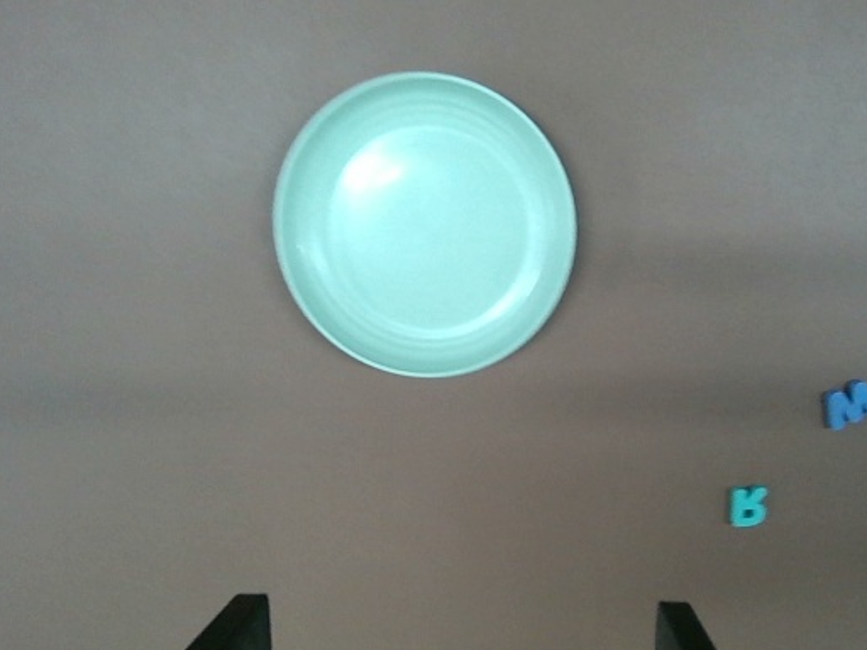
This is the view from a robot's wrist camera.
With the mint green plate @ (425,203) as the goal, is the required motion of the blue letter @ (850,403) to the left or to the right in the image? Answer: Left
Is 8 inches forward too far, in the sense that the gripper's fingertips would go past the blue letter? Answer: No
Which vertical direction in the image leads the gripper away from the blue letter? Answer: Down
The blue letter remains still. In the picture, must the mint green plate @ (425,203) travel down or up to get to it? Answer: Down
